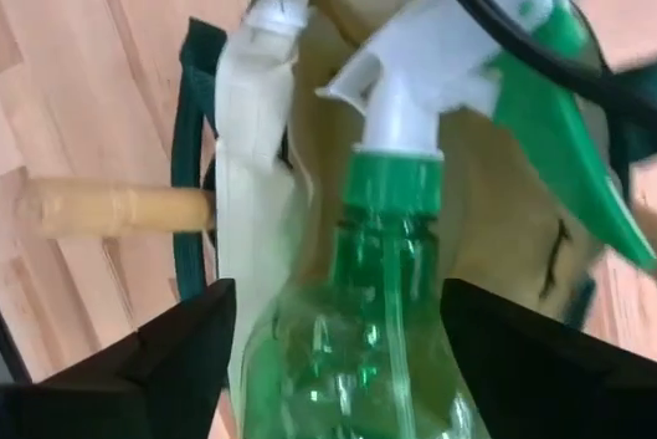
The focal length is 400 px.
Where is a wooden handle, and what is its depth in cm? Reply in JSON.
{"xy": [72, 205], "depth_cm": 10.7}
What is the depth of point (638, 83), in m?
0.090
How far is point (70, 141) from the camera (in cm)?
30.8
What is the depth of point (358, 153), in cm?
12.1
